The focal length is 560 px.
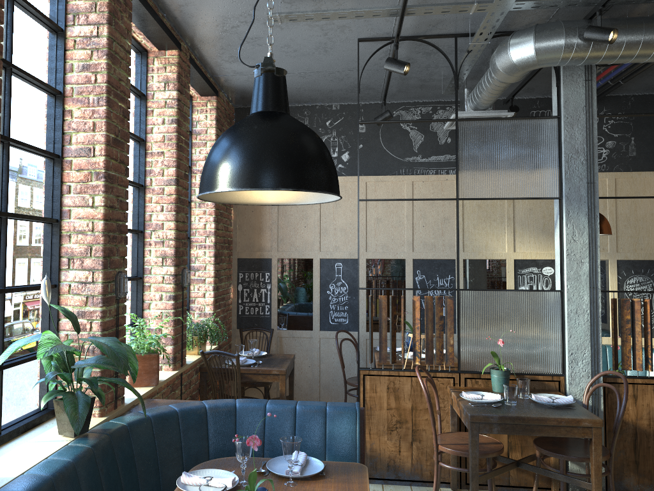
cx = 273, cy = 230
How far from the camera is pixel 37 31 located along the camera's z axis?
2844mm

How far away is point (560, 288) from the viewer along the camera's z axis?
4.05 metres

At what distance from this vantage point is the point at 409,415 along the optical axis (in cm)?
411

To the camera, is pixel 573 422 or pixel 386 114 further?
pixel 386 114

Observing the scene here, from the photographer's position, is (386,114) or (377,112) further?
(377,112)

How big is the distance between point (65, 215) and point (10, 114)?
0.62 metres

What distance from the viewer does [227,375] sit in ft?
14.7

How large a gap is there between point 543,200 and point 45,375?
495 cm

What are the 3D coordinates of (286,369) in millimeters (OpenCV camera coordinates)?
(110, 1151, 4692)

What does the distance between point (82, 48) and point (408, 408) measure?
3231 mm

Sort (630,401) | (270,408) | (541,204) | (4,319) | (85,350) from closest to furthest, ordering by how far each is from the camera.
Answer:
(4,319) → (85,350) → (270,408) → (630,401) → (541,204)

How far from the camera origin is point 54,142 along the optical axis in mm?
3001

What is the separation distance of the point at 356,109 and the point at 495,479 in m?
3.76

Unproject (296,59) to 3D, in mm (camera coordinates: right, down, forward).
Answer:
(191, -1447, 4746)

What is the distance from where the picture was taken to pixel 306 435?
3095mm

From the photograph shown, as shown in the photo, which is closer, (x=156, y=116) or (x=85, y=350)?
(x=85, y=350)

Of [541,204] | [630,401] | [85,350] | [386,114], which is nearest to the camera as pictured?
[85,350]

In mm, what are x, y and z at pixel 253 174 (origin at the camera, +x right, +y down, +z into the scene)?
(-66, -183, 1812)

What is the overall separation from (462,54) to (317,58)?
3.88 ft

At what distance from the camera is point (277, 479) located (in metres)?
2.51

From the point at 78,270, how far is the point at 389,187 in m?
3.79

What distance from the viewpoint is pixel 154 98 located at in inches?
167

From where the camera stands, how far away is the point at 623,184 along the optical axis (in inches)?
222
